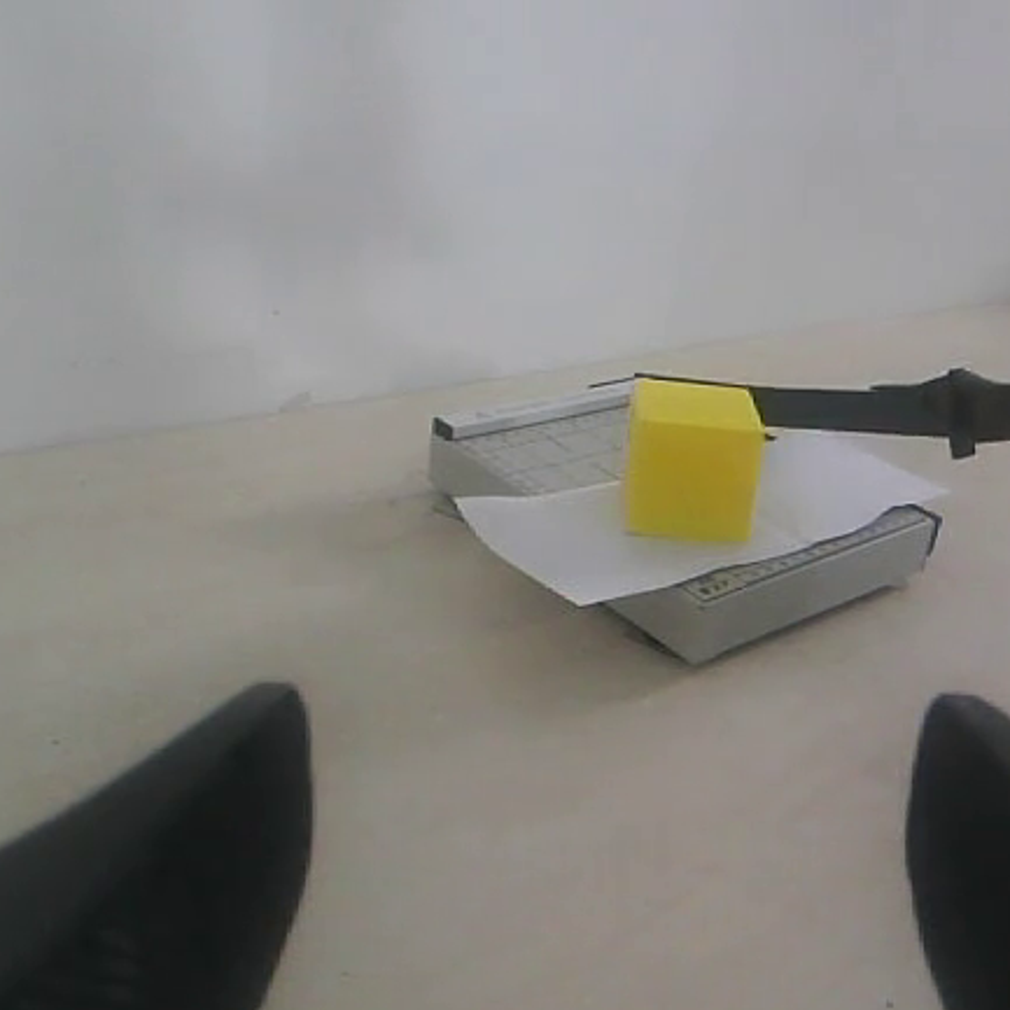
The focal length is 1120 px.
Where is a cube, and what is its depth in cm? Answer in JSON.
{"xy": [693, 458], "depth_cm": 53.5}
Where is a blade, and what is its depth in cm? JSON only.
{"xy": [845, 409], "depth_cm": 62.1}
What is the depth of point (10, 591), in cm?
51.8
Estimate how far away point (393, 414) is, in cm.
74.9
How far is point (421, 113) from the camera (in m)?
0.699
